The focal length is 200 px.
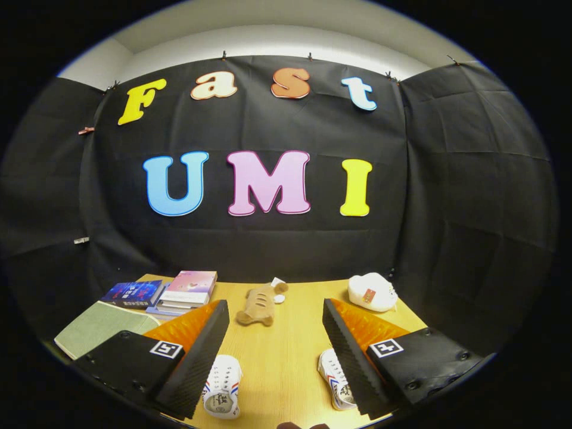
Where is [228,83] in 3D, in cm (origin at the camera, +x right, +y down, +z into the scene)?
(-27.6, -75.1, 73.1)

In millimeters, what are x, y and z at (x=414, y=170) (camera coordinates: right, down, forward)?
(686, -279, 861)

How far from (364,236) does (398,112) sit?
0.838 m

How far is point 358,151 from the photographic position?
2.775 feet

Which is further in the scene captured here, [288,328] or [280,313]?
[280,313]

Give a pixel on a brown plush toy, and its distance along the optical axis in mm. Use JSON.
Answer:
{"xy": [259, 304], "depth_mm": 543}

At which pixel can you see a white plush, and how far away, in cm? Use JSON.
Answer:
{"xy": [371, 291], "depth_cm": 51.3}

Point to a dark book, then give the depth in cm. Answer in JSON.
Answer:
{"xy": [133, 293], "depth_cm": 51.1}

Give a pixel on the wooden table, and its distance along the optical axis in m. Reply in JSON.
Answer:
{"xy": [286, 358], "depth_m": 0.356}

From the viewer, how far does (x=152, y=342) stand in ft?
0.184

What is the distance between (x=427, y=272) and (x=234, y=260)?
0.967 meters

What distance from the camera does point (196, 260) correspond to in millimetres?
846

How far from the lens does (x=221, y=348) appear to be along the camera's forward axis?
381 millimetres

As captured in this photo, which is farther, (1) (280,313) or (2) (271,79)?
(2) (271,79)

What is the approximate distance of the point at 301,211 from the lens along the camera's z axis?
85.4cm

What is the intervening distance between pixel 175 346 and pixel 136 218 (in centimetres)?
102.2

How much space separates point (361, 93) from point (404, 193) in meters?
0.671

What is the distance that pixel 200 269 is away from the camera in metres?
0.853

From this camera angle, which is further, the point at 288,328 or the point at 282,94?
the point at 282,94

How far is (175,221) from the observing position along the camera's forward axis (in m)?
0.813

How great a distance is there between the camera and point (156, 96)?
68.7cm
